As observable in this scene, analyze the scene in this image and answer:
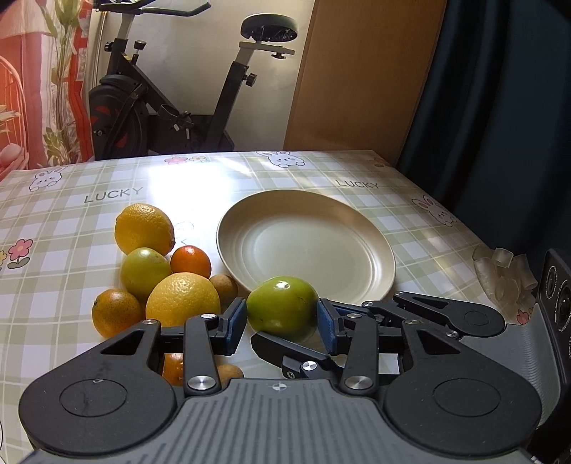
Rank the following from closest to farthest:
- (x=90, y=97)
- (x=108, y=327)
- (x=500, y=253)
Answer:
(x=108, y=327), (x=500, y=253), (x=90, y=97)

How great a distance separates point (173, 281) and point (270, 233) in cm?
14.5

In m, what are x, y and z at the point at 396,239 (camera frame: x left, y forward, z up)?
(-0.159, 0.341, 0.003)

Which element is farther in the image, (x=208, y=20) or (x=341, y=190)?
(x=208, y=20)

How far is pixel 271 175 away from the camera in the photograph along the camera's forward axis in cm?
41.5

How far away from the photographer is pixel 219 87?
1.110 m

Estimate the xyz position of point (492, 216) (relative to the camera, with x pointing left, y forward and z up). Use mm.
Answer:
(-406, 389, 48)

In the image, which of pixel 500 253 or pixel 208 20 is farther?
pixel 208 20

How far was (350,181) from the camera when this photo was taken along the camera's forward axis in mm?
452

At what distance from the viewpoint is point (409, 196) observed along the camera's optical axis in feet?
1.493

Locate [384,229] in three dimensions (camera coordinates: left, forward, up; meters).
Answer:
(-0.146, 0.353, 0.016)

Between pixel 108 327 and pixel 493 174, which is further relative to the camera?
pixel 493 174

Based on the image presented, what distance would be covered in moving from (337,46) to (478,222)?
48.4 centimetres

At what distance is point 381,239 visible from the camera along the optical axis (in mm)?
294

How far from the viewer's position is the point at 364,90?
533mm

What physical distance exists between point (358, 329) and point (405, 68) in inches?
25.23

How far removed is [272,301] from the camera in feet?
0.440

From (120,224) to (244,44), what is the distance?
0.827 metres

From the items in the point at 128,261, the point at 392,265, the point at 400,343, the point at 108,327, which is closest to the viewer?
the point at 400,343

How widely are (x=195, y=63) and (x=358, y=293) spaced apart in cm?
126.7

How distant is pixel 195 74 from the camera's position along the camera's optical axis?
3.467ft

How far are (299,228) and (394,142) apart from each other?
46.2 centimetres

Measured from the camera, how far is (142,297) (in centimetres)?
18.7
